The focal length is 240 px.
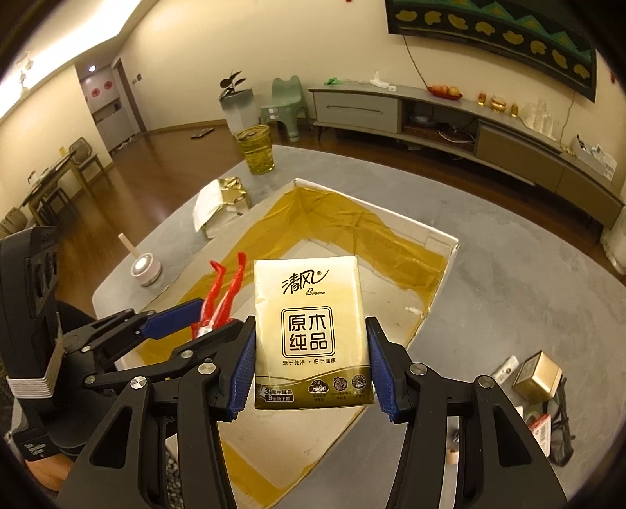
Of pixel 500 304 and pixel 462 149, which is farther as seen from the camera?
pixel 462 149

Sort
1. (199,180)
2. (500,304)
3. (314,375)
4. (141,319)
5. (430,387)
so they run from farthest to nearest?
(199,180), (500,304), (141,319), (314,375), (430,387)

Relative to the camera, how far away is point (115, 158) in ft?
10.640

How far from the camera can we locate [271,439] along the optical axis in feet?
0.704

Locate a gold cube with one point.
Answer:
(536, 376)

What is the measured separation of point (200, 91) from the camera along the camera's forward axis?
2265 mm

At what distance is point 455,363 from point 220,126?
3186 mm

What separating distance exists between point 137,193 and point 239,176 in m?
1.985

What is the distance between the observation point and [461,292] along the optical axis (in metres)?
0.298

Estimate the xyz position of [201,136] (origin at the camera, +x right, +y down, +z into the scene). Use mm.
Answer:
(-1317, -1490, 2438)

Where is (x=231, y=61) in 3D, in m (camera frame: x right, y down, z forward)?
(-0.793, -2.012, 1.731)

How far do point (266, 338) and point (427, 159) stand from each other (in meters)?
1.656

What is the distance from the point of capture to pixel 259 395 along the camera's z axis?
92mm

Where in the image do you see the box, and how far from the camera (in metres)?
(442, 251), 0.225 metres

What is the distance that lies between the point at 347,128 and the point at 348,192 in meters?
1.255

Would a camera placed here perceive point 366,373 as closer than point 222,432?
Yes

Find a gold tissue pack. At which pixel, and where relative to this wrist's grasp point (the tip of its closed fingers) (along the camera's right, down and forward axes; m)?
(309, 333), offset (-0.001, -0.005, -0.028)

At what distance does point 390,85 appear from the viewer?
1214mm

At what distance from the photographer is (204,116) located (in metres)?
2.588

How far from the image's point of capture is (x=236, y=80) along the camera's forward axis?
73.69 inches
